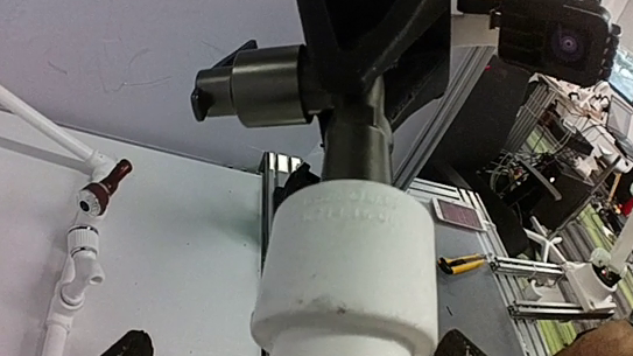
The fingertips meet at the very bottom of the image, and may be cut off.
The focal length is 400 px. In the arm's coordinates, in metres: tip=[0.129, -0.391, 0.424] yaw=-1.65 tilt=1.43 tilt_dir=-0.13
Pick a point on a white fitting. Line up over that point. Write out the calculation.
White fitting: pixel (345, 318)
Where the gripper would land: (298, 351)
Error right in the picture ≈ -0.005 m, ignoring height (the point only appears right of the landing spot because of the viewpoint)
Error up in the picture ≈ -0.014 m, ignoring height (the point only appears above the landing spot because of the viewpoint)
Picture right, in the arm's axes = (cos(yaw), sin(yaw)) = (cos(-1.65), sin(-1.65)) = (-0.079, -0.997)
Picture up, in the arm's axes = (-sin(yaw), cos(yaw)) = (0.997, -0.079)
Move = error right * picture right + error up * picture up = -0.005 * (-0.079, -0.997) + (-0.014) * (0.997, -0.079) = (-0.014, 0.006) m
Goal = tip + move = (0.129, -0.391) + (-0.014, 0.006) = (0.115, -0.385) m
Length of the move = sqrt((-0.014)^2 + 0.006^2) = 0.015 m
Lined up before the move (within 0.02 m)? 0.015 < 0.02, so yes
